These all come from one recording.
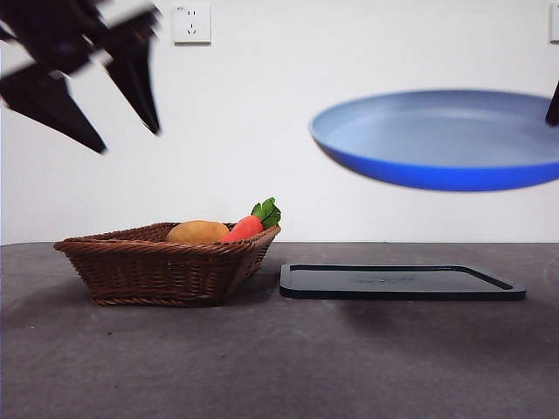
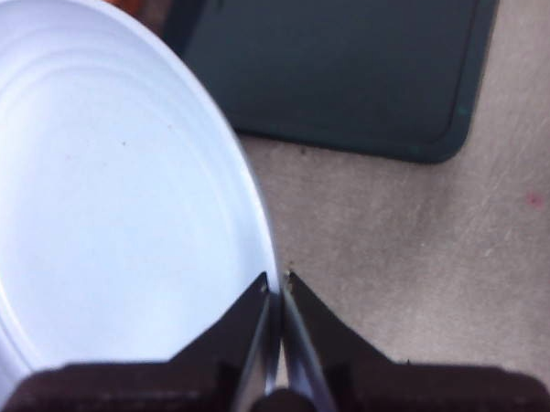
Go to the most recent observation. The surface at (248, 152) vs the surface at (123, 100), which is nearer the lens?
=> The surface at (123, 100)
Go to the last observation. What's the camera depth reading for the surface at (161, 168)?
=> 15.9 cm
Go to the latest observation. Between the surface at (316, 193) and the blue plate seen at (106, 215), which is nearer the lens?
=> The blue plate seen at (106, 215)
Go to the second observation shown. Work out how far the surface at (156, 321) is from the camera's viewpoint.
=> 17.6 cm
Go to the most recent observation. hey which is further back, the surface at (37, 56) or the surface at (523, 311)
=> The surface at (523, 311)
